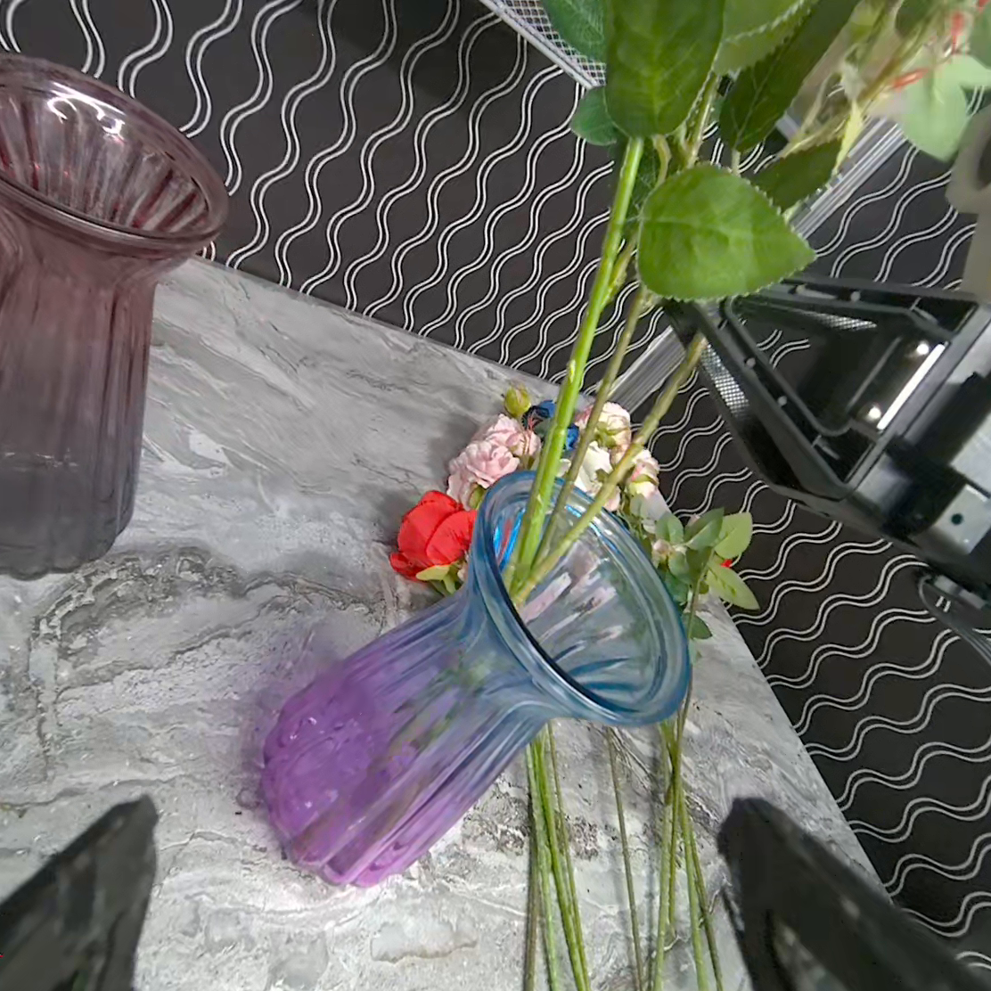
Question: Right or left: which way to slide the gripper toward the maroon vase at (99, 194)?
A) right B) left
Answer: B) left

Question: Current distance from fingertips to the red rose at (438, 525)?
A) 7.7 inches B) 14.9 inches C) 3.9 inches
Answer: B) 14.9 inches

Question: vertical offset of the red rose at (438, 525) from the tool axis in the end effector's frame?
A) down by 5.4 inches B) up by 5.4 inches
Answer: A) down by 5.4 inches

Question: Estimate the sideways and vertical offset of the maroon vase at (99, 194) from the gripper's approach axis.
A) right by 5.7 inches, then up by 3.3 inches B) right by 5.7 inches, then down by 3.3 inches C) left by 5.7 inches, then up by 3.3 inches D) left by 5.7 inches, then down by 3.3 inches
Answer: C) left by 5.7 inches, then up by 3.3 inches

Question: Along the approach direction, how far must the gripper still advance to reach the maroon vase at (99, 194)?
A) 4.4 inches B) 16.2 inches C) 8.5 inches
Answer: C) 8.5 inches

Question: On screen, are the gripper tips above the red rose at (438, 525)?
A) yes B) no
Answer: B) no

